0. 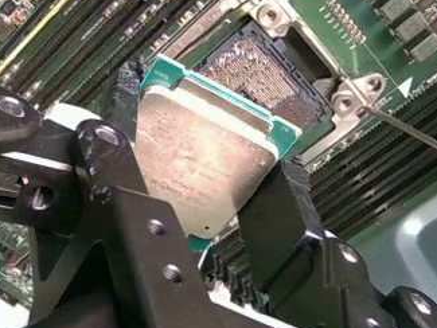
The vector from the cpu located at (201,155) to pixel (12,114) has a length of 5.4 centimeters.
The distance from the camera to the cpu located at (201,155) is 14.0 centimeters.
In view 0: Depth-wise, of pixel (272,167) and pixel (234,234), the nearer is pixel (272,167).
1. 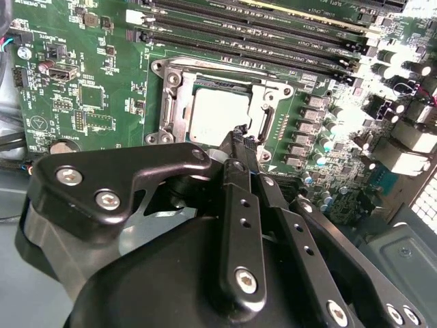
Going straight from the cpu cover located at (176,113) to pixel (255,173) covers 9.2 centimeters.
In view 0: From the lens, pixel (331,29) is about 20.0 centimeters away.
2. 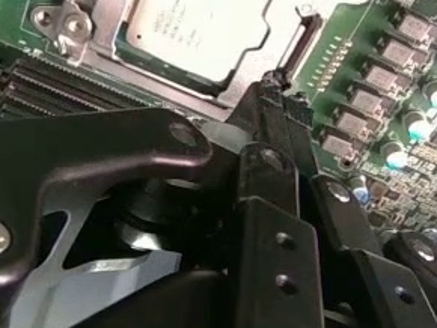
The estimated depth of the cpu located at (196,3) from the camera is 19.6 centimeters.
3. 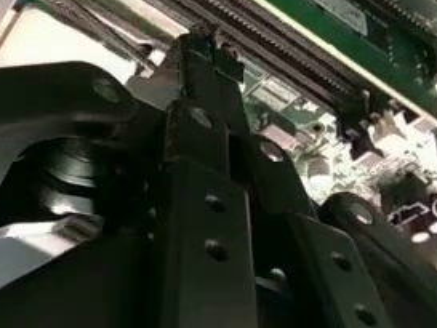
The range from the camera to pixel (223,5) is 17.3 centimeters.
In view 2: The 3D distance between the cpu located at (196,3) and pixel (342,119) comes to 6.8 centimeters.
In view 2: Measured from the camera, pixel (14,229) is 7.5 centimeters away.
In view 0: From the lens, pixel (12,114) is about 10.0 centimeters away.
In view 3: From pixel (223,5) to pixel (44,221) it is 9.0 centimeters.
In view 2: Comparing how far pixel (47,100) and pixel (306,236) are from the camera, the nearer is pixel (306,236).
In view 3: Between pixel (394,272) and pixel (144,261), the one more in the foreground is pixel (144,261).
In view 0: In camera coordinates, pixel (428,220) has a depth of 24.3 centimeters.
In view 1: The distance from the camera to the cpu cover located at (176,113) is 19.6 centimeters.
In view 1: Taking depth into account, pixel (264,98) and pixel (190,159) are 10.7 centimeters apart.
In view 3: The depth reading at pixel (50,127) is 9.7 centimeters.
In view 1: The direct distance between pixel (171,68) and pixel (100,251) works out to 14.2 centimeters.
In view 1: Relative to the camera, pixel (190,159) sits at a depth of 11.0 centimeters.
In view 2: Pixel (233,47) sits 20.4 centimeters from the camera.
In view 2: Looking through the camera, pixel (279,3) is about 19.5 centimeters away.
